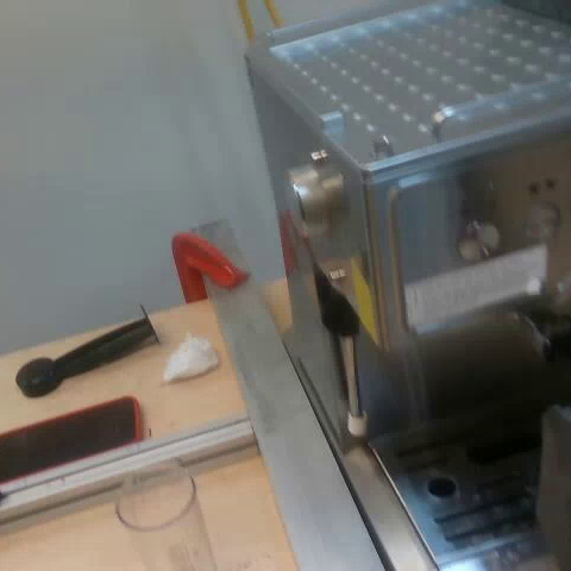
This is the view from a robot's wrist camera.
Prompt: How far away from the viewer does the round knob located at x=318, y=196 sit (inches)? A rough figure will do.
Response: about 15 in

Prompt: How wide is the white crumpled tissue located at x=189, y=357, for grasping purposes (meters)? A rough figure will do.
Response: about 0.05 m

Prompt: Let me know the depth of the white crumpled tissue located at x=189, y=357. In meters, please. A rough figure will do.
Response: about 0.73 m

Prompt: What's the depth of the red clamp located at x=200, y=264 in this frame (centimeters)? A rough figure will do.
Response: about 79 cm

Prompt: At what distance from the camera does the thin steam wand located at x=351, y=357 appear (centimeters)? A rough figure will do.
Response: about 49 cm

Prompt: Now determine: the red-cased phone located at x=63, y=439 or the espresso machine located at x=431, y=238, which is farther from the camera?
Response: the red-cased phone

